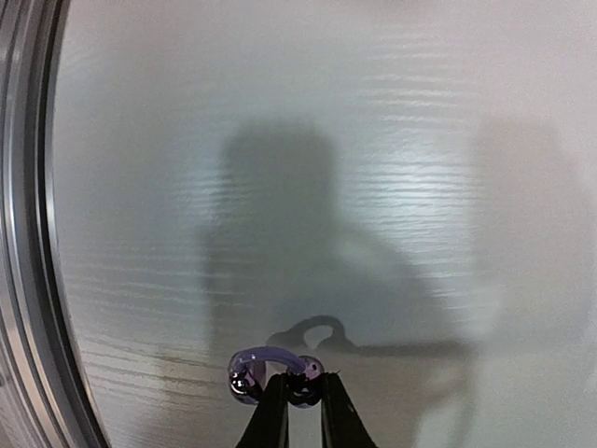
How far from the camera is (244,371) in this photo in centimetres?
9.4

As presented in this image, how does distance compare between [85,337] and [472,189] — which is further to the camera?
[85,337]

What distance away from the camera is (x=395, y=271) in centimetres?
10.5

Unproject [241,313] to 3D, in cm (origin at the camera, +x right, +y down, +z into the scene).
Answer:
(-2.2, 3.3, 11.4)

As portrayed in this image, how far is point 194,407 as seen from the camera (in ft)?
0.40

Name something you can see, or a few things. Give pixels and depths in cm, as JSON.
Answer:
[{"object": "earbud", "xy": [263, 356], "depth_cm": 9.3}]

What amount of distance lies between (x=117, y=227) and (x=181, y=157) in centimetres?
4.2

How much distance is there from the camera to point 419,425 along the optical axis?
4.29 inches

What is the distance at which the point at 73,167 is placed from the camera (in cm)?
12.0

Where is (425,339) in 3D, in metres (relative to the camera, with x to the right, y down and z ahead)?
(0.046, 0.043, 0.105)

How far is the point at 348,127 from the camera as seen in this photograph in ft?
0.34

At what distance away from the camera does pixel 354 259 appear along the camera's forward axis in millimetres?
106

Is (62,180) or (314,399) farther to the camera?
(62,180)

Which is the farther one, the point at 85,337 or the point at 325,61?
the point at 85,337

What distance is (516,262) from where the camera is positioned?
9.8 cm

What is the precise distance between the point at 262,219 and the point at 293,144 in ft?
0.09

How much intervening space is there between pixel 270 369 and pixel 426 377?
6.0cm

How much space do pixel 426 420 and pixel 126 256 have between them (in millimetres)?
143
